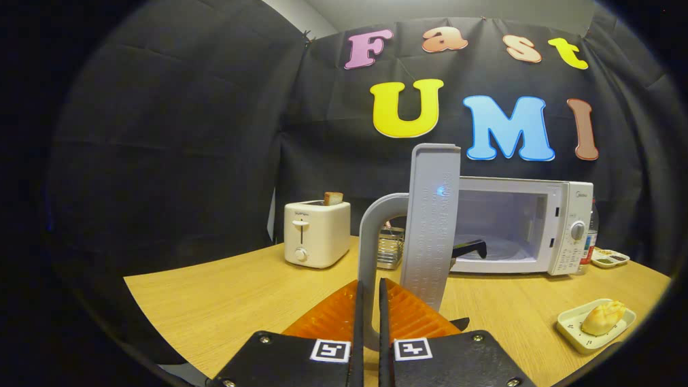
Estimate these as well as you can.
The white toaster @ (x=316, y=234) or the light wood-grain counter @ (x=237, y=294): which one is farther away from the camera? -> The white toaster is the farther one.
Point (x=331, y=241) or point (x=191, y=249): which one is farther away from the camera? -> Point (x=191, y=249) is the farther one.
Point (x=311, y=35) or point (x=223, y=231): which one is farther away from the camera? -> Point (x=311, y=35) is the farther one.
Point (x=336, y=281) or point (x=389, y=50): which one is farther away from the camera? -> Point (x=389, y=50) is the farther one.
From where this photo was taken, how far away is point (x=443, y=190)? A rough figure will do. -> 12 centimetres.
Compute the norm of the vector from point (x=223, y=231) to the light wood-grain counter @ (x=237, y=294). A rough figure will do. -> It's about 57 centimetres.
